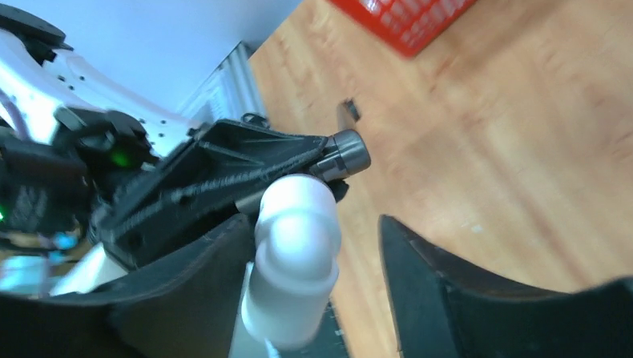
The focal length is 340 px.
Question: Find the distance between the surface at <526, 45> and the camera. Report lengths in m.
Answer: Roughly 0.383 metres from the viewpoint.

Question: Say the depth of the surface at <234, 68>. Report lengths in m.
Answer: It's roughly 0.741 metres from the lens.

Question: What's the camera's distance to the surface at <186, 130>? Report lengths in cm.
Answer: Estimated at 47.4 centimetres.

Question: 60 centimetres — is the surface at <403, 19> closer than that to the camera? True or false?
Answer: true

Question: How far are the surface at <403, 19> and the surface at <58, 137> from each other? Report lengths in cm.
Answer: Looks like 36.7 centimetres.

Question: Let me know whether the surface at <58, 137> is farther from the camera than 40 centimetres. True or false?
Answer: false

